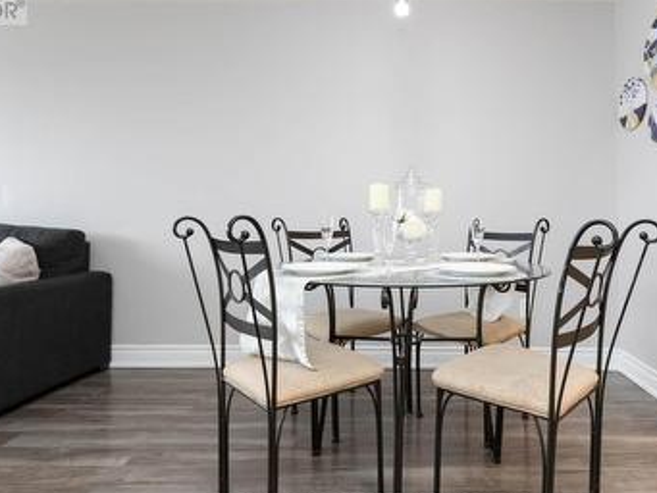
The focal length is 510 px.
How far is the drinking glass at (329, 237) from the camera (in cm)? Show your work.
Endpoints: (331, 216), (324, 258)
Physical size ≈ 18.6 cm
Apparent size = sqrt((331 - 324)^2 + (258 - 216)^2) = 43 px
Depth = focal length * physical size / apparent size = 510 * 18.6 / 43 = 220.6 cm
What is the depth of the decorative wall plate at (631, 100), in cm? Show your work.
Endpoints: (632, 77), (632, 131)
Physical size ≈ 31.9 cm
Apparent size = 131 - 77 = 54 px
Depth = focal length * physical size / apparent size = 510 * 31.9 / 54 = 301.3 cm
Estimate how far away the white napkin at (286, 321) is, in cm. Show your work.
Endpoints: (280, 272), (280, 359)
Physical size ≈ 27.6 cm
Apparent size = 359 - 272 = 87 px
Depth = focal length * physical size / apparent size = 510 * 27.6 / 87 = 161.8 cm
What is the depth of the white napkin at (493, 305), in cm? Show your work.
Endpoints: (469, 304), (523, 304)
Physical size ≈ 24.3 cm
Apparent size = 523 - 469 = 54 px
Depth = focal length * physical size / apparent size = 510 * 24.3 / 54 = 229.5 cm
